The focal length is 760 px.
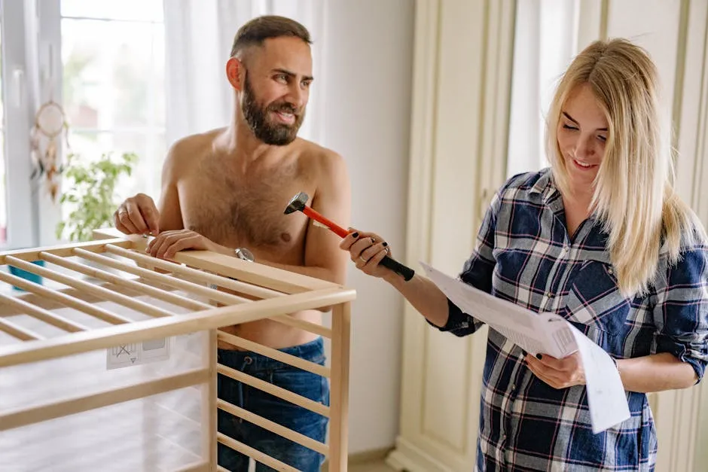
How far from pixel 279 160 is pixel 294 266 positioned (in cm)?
27

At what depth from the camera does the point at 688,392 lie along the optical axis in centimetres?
183

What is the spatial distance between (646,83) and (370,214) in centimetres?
159

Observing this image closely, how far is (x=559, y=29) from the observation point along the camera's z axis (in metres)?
2.16

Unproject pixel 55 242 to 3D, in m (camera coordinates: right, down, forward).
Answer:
(-1.00, 0.02, 2.53)

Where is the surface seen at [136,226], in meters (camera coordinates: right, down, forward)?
(-0.41, -0.02, 1.42)

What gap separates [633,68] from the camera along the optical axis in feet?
3.94

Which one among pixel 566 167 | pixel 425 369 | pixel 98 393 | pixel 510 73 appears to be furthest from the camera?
pixel 425 369

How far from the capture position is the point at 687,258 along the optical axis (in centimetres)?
121

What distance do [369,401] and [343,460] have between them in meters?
1.84

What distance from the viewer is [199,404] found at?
1280mm

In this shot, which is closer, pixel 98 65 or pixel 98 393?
pixel 98 393

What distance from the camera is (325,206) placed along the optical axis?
1.76m

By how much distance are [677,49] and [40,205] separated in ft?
6.44

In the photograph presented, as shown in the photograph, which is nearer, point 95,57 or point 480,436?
point 480,436

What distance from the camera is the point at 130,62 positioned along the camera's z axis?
2578 mm

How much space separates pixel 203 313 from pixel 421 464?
2098 mm

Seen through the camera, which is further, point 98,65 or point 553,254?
point 98,65

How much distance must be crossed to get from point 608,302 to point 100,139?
1908 millimetres

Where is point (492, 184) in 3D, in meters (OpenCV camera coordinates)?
(0.44, -0.16, 2.38)

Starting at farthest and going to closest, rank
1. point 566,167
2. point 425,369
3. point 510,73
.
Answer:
point 425,369 → point 510,73 → point 566,167

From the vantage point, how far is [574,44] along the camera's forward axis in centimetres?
212

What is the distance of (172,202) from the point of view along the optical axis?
184 cm
